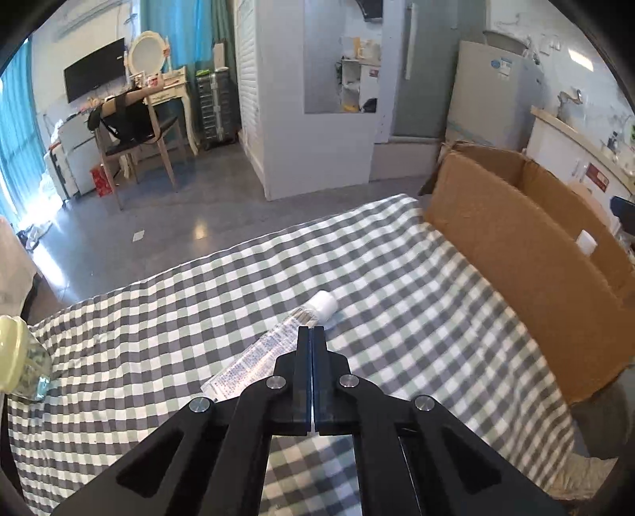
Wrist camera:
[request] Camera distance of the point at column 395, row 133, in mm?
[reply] about 1228 mm
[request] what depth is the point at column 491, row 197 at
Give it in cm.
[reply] about 16.7 cm
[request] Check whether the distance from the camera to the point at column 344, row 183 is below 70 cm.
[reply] no
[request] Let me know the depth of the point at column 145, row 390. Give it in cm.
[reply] about 13.8 cm
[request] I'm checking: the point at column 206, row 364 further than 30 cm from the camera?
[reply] no
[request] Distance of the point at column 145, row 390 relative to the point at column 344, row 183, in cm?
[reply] about 136.8 cm
